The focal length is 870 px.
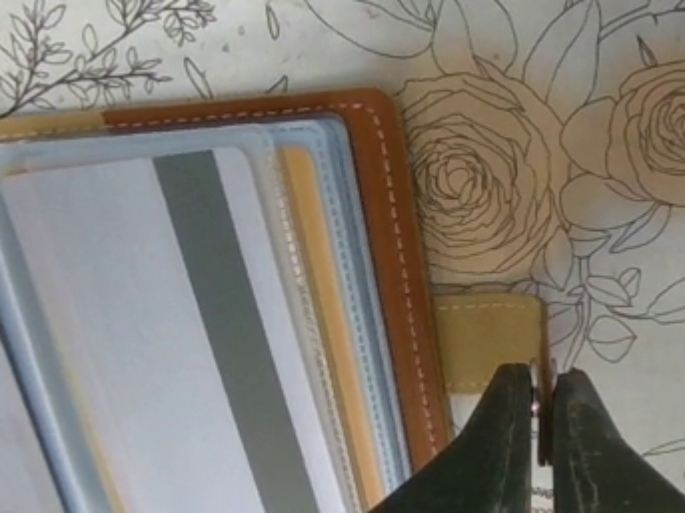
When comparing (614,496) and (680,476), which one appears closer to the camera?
(614,496)

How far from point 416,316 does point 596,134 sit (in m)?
0.05

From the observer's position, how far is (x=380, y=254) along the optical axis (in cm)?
16.6

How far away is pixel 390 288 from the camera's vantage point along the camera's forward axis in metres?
0.17

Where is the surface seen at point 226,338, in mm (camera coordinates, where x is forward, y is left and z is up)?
(178, 21, -16)

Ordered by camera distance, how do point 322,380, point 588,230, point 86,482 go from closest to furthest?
point 588,230, point 322,380, point 86,482

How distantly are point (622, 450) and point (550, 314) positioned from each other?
0.07 metres

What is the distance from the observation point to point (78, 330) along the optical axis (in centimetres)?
18.9

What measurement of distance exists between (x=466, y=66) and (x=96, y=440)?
0.365ft

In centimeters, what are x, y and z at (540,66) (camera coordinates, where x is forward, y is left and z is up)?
(14.9, -3.4, 3.3)

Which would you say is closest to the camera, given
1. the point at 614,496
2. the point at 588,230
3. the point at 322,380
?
the point at 614,496

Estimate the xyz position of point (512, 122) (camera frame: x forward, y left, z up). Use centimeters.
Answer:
(15.4, -3.0, 2.4)

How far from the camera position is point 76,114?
18.2 cm

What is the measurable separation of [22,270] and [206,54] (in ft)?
0.19

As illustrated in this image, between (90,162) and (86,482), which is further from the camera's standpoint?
(86,482)

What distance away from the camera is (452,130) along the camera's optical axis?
0.519ft

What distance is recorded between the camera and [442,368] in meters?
0.17

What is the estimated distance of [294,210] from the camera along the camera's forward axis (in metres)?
0.17

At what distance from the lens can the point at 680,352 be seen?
15.6 cm

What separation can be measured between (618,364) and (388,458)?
0.166 ft

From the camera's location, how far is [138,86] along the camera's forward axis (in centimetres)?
17.7

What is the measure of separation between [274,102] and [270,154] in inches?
0.42

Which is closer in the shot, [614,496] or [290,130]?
[614,496]
